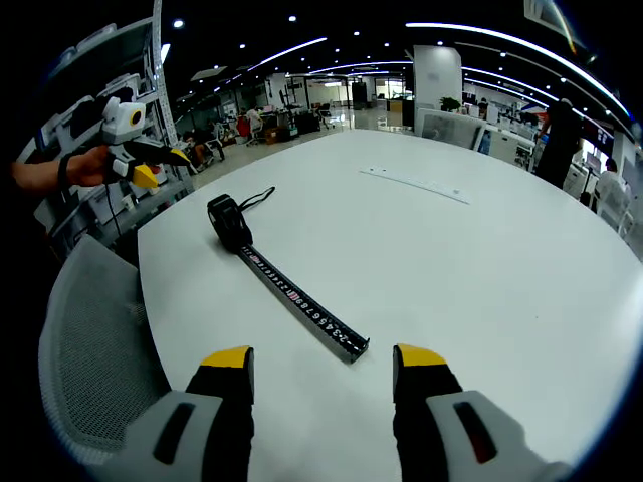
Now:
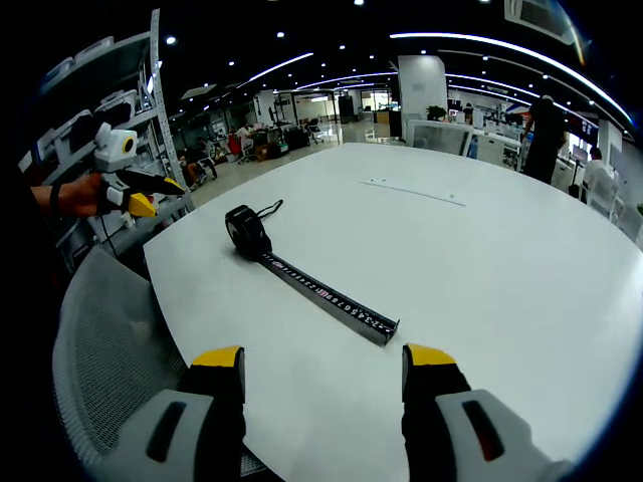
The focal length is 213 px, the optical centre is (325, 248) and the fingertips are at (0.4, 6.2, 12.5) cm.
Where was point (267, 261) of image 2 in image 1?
[246, 255]
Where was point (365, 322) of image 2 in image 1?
[333, 335]
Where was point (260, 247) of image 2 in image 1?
[240, 239]
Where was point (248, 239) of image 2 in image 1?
[227, 231]
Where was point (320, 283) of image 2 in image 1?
[294, 284]
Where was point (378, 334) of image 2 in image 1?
[345, 350]
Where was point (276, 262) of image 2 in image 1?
[254, 256]
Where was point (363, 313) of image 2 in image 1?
[332, 325]
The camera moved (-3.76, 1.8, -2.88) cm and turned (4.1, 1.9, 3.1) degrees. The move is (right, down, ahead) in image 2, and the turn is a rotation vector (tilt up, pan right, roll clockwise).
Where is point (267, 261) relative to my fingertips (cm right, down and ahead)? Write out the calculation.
In image 1: (246, 255)
Lens distortion: too large to triangulate
Depth ≈ 33.4 cm
Right of the camera ≈ -9.2 cm
Down from the camera ≈ 2.2 cm
Offset = (right, down, depth) − fingertips = (-9.2, 2.2, 33.4) − (0.4, 6.2, 12.5) = (-9.6, -4.0, 20.9) cm
Would closing now pinch that exact spot? no
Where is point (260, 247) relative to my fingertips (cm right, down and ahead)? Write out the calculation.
In image 1: (240, 239)
Lens distortion: too large to triangulate
Depth ≈ 35.2 cm
Right of the camera ≈ -11.0 cm
Down from the camera ≈ -0.1 cm
Offset = (right, down, depth) − fingertips = (-11.0, -0.1, 35.2) − (0.4, 6.2, 12.5) = (-11.4, -6.3, 22.7) cm
Would closing now pinch that exact spot? no
